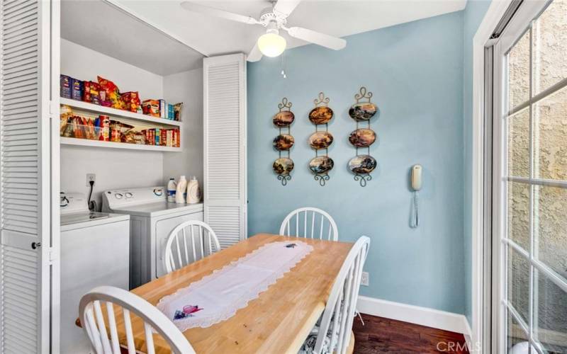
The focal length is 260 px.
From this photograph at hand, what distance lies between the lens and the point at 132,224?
92.7 inches

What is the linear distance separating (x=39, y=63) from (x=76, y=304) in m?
1.55

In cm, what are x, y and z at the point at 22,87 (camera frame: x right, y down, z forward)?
(-145, -50, 144)

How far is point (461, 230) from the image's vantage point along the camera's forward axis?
2002 mm

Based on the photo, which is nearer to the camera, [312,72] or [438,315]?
[438,315]

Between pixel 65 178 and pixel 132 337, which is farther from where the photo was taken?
pixel 65 178

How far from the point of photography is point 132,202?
8.54 feet

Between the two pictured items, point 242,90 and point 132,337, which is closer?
point 132,337

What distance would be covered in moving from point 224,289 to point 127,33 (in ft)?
7.66

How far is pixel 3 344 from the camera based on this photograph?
59.7 inches

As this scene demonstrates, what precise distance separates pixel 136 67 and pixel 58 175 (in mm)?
2022

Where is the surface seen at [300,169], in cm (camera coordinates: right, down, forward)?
(17, -7, 256)

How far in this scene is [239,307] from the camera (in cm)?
101

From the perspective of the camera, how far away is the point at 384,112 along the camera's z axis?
7.30 ft

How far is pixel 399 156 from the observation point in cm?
219

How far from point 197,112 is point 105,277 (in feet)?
6.30

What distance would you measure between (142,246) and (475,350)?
8.53ft

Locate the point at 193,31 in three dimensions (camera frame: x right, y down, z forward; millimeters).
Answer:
(-799, -1288, 2295)

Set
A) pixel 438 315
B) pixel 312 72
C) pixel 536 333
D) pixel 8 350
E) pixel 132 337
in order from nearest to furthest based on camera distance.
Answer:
pixel 132 337 → pixel 536 333 → pixel 8 350 → pixel 438 315 → pixel 312 72

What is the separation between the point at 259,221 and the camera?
2775 millimetres

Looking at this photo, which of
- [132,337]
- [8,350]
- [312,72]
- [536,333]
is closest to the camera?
[132,337]

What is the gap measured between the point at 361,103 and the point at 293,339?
6.56 ft

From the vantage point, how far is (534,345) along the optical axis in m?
1.03
